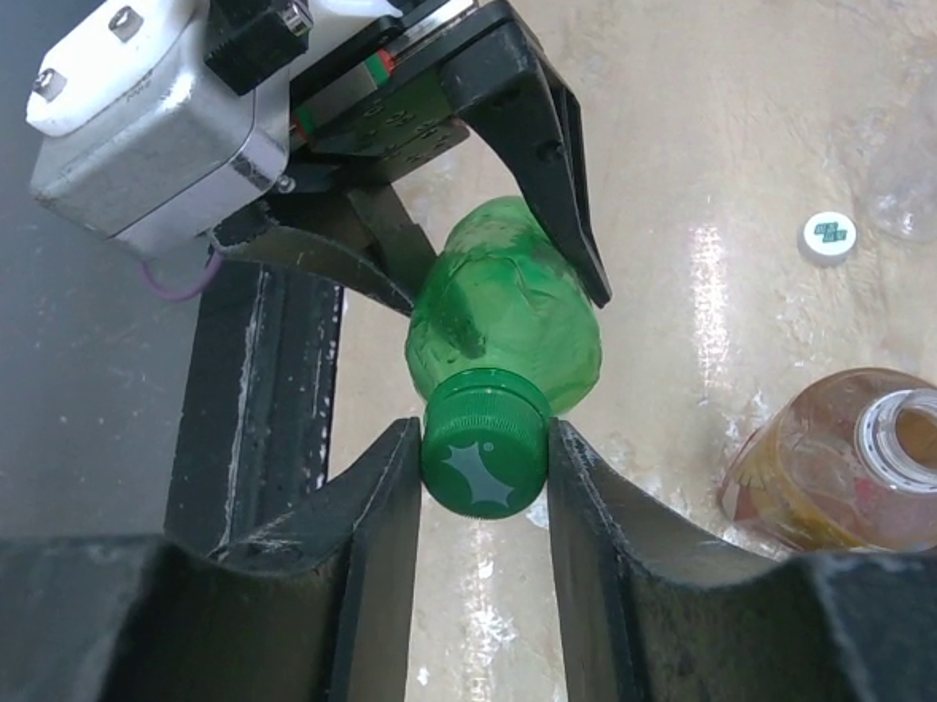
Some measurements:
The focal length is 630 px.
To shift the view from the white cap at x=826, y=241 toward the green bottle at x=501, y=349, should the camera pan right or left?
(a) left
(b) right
(a) left
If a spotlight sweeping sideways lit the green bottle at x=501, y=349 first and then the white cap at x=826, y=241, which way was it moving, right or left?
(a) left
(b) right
(b) right
